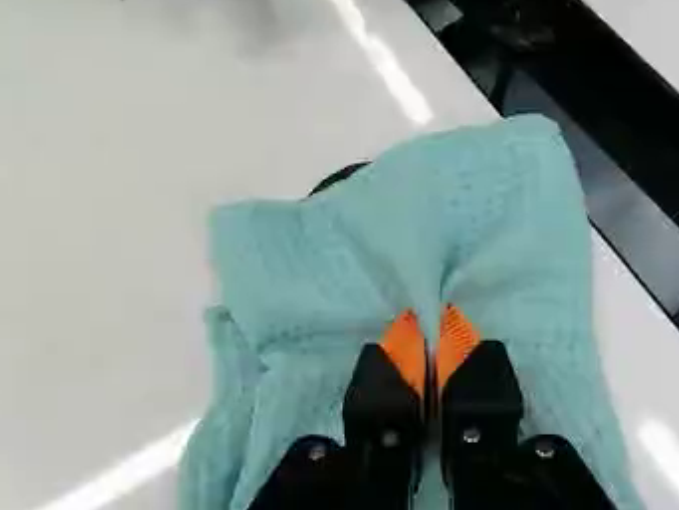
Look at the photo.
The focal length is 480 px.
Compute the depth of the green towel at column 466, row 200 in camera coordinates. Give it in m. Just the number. 0.211
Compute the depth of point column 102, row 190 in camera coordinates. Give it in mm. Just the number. 287
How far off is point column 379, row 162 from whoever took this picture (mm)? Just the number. 231
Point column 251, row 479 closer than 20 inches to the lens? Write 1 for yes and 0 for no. 1
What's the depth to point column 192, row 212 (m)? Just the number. 0.272
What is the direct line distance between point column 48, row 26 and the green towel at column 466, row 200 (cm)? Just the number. 30.0
